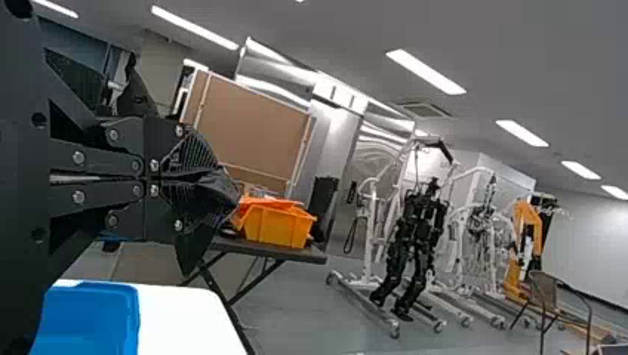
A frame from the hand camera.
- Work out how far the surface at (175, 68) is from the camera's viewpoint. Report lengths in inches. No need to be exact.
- approx. 209 in
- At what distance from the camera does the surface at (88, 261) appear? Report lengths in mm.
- approx. 2504 mm
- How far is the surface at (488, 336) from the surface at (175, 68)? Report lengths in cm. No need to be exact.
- approx. 570 cm
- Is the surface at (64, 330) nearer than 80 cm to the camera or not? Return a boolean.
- true
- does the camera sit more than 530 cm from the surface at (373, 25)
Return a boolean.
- false
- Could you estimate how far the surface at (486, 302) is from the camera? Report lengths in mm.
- approx. 4454 mm
